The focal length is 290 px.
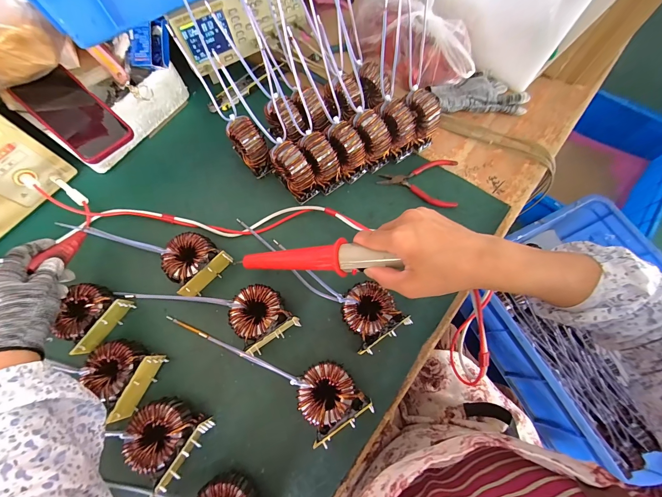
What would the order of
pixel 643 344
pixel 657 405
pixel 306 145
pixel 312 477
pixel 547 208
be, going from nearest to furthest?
pixel 657 405, pixel 643 344, pixel 312 477, pixel 306 145, pixel 547 208

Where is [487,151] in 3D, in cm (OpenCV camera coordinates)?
(25.2, -15.6, 46.4)

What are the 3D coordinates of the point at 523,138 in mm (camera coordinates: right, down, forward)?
(308, -176, 462)

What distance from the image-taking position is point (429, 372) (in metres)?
0.476

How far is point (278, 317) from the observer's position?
1.166 ft

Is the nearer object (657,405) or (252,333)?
(657,405)

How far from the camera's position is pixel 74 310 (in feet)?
1.192

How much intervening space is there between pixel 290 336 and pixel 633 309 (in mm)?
340

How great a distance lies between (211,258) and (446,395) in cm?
41.6

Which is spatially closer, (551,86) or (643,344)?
(643,344)

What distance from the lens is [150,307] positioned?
1.308ft

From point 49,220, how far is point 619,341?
749 mm

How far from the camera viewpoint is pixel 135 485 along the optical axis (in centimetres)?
33.2

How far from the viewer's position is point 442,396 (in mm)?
460

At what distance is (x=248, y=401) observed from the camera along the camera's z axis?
1.155 feet

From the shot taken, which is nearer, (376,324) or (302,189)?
(376,324)

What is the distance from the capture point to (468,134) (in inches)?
18.76

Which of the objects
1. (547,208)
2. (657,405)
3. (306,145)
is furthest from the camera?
(547,208)

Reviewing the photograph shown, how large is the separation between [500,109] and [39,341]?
2.208 ft

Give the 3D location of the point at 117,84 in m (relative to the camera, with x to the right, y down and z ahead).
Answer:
(-0.337, -0.259, 0.455)

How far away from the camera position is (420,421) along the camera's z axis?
1.520ft

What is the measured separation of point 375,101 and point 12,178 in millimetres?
535

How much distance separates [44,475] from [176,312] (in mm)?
190
